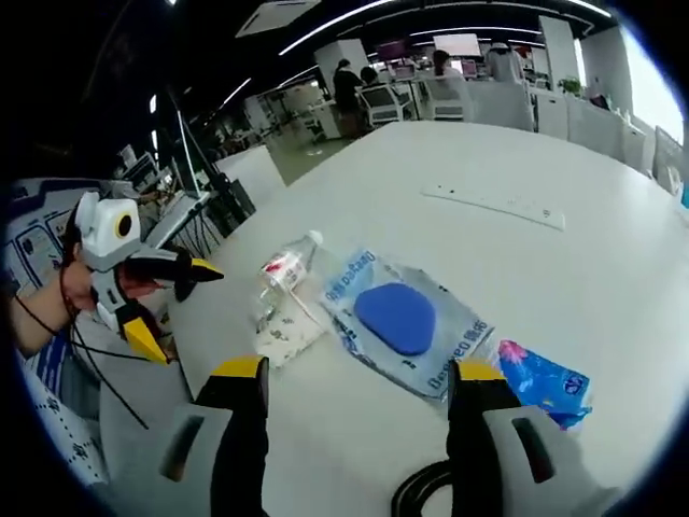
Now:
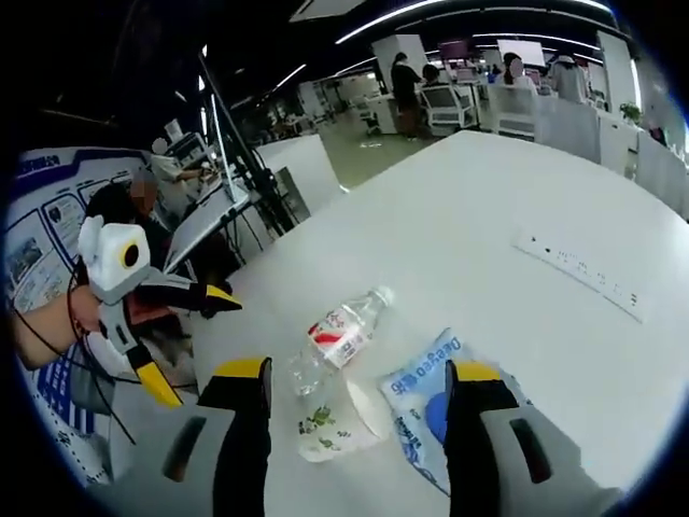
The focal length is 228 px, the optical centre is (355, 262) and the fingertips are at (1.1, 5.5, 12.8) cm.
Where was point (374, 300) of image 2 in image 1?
[308, 241]
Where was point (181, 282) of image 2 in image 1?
[168, 255]
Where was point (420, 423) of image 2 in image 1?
[352, 319]
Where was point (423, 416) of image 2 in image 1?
[353, 313]
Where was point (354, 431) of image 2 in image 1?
[297, 321]
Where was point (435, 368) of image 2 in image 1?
[357, 277]
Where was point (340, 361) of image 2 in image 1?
[286, 285]
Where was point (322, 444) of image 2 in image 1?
[273, 336]
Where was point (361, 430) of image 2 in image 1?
[303, 322]
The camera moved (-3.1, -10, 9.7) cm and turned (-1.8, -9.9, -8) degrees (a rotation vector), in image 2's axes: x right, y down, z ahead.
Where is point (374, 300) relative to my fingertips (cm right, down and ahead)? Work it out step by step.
Same point in image 1: (308, 241)
Lens distortion: small
Without the rotation = (308, 241) rotated by (1.8, 9.9, 8) degrees = (352, 231)
Disparity in y = 231 − 300 = -69 px
Pixels from centre = 231 − 262 = -31 px
Depth = (focal length × move down − pixels from centre × move ahead) ÷ disparity = (228 × (-10) − (-31) × 9.7) ÷ (-69) = (-2280 − (-300.7)) ÷ (-69) = -1979.3 ÷ (-69) = 28.7 cm
Right of the camera = (x − centre x) × depth ÷ focal length = (374 − 355) × 28.7 ÷ 228 = 2.4 cm
Down from the camera = (y − centre y) × depth ÷ focal length = (300 − 262) × 28.7 ÷ 228 = 4.8 cm
From the fingertips = (right, down, depth) − fingertips = (2.4, 4.8, 28.7) − (1.1, 5.5, 12.8) = (1.3, -0.7, 15.9) cm
Would the fingertips close on that exact spot? no
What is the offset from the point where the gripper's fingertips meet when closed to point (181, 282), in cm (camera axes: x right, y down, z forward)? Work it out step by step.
Same point in image 1: (168, 255)
Lens distortion: too large to triangulate
Estimated depth ≈ 20.9 cm
Right of the camera ≈ -20.4 cm
Down from the camera ≈ 2.3 cm
From the fingertips = (right, down, depth) − fingertips = (-20.4, 2.3, 20.9) − (1.1, 5.5, 12.8) = (-21.5, -3.2, 8.1) cm
Would the fingertips close on that exact spot? no
